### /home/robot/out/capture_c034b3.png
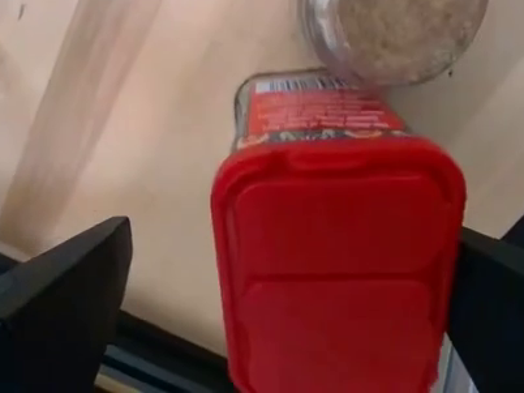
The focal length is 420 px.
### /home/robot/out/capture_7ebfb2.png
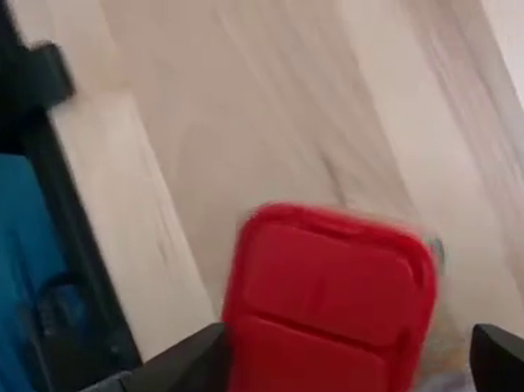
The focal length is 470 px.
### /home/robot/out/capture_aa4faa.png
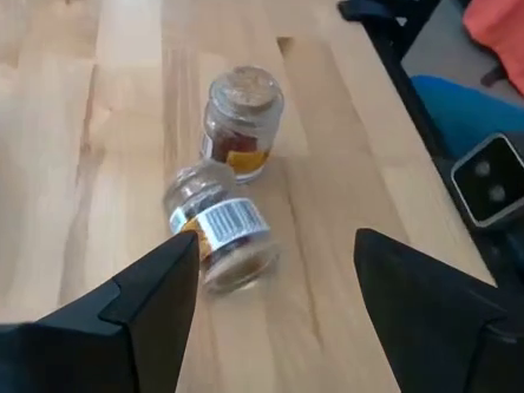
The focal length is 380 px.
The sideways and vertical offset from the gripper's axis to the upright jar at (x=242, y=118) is one centimetre left and two centimetres up.
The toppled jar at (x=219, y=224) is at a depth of sixteen centimetres.
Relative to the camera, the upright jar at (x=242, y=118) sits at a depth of nineteen centimetres.
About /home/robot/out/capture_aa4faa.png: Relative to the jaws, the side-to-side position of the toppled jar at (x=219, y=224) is two centimetres left.
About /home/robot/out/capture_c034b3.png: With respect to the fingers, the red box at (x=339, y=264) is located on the right.
